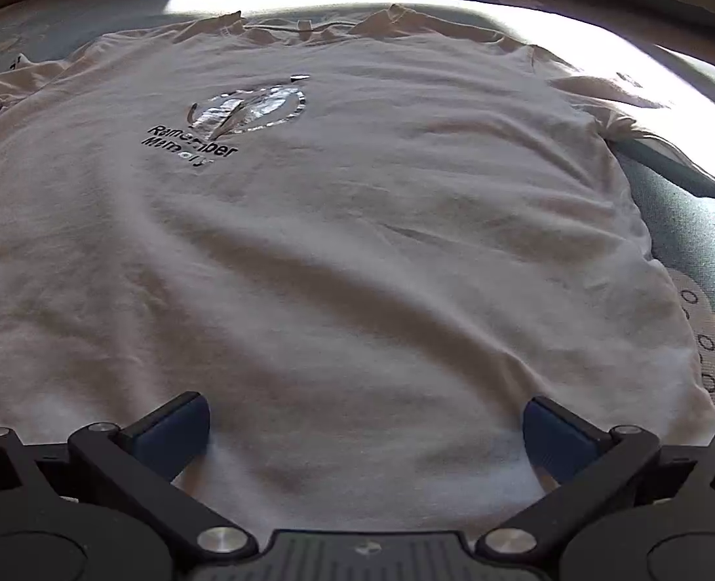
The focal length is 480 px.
Taking depth into account, the point at column 406, row 479 and the point at column 644, row 168 are 9.7 inches apart.
Taking depth into account, the point at column 316, row 432 and the point at column 458, row 111 are 9.1 inches apart.
Taking depth into account, the point at column 240, row 204 and the point at column 398, row 296 are 3.6 inches apart.
The z-distance from the camera to the point at column 240, row 204 is 8.8 inches.
From where the picture was taken, the point at column 406, row 479 is about 5.3 inches away.
The depth at the point at column 398, row 296 is 7.2 inches.
By my estimate, the point at column 458, row 111 is 11.6 inches from the camera.
The distance between the lens and the point at column 316, row 432 is 5.7 inches.
